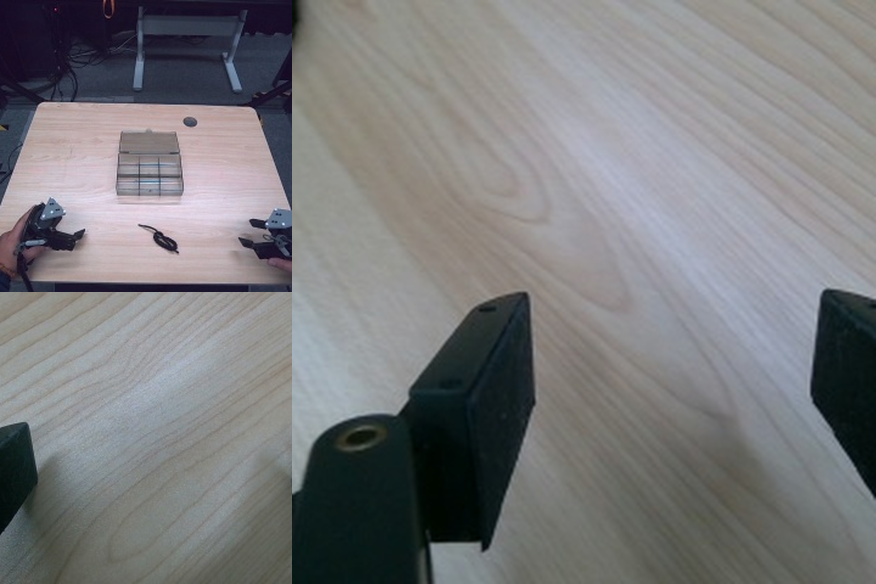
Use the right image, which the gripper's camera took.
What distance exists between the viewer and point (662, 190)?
15.9cm

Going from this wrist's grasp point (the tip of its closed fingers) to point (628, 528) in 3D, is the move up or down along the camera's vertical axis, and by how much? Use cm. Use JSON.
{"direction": "down", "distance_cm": 4.8}

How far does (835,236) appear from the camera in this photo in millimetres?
149

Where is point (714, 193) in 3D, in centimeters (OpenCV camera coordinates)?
(4.0, -3.0, 15.7)

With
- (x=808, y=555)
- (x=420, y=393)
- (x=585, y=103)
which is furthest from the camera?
(x=585, y=103)

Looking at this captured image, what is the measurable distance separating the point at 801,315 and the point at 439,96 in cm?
13.5

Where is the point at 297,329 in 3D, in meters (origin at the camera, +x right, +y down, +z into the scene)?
(-0.075, 0.010, 0.147)

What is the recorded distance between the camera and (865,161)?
16.0 cm

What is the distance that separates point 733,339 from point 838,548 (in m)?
0.054

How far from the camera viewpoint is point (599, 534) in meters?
0.120

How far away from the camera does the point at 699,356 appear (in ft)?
0.445

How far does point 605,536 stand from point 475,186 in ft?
0.343

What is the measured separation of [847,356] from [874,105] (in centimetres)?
12.6

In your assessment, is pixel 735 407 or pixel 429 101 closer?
pixel 735 407

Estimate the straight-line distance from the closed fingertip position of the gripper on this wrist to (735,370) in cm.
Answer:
3.3

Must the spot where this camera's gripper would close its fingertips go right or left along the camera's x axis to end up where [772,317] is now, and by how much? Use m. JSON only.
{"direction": "right", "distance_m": 0.032}

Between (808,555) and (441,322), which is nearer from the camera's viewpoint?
(808,555)

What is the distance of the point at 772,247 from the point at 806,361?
35 millimetres

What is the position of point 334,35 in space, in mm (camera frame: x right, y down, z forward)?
(-88, -91, 195)

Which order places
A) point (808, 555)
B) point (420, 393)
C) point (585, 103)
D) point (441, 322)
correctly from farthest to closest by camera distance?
1. point (585, 103)
2. point (441, 322)
3. point (808, 555)
4. point (420, 393)

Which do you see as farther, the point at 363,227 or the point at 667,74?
the point at 667,74

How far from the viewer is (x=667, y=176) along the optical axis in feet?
0.529

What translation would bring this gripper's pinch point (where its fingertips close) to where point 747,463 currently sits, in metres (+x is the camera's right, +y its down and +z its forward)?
(0.021, 0.035, 0.012)

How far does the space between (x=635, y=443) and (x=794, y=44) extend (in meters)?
0.152

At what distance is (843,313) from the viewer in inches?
3.37

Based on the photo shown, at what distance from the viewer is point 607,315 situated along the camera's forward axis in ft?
0.468

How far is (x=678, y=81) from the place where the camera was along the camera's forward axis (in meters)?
0.178
